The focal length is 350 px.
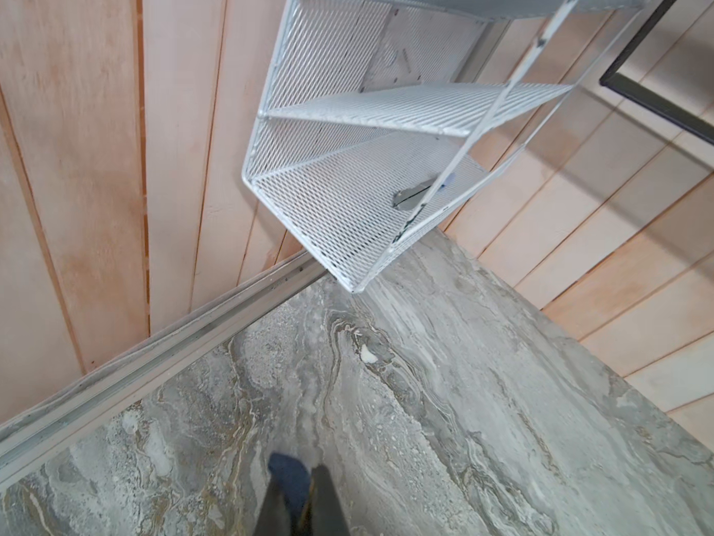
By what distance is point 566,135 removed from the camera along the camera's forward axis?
1.677 ft

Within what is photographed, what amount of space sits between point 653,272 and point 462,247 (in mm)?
227

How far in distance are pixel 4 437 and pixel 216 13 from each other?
33.1 cm

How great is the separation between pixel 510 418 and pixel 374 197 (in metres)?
0.277

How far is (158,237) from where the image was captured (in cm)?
25.7

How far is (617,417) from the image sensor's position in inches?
19.24

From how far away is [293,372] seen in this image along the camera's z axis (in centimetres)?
32.4

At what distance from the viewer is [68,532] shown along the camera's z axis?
18.1 cm

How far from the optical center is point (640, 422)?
500mm

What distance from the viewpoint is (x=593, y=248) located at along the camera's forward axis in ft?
1.765

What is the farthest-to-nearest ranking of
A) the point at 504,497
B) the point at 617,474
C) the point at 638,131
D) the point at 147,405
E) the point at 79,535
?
the point at 638,131 > the point at 617,474 > the point at 504,497 > the point at 147,405 > the point at 79,535

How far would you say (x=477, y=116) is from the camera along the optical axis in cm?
19.5

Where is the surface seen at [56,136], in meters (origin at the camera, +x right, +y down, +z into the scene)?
(-0.153, -0.063, 0.157)

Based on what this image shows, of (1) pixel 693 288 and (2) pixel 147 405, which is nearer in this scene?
(2) pixel 147 405

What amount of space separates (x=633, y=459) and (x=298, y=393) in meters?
0.407

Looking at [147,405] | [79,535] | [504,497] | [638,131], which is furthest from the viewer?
[638,131]

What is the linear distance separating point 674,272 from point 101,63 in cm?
62.8

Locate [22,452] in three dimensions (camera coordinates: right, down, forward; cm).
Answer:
(-25.7, 13.3, 21.8)

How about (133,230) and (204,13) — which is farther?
(133,230)

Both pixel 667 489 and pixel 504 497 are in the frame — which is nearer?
pixel 504 497

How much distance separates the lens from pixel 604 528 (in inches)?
14.52

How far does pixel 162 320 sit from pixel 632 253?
587 millimetres

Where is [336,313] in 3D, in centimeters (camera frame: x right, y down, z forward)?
(-2.7, 5.0, 39.6)
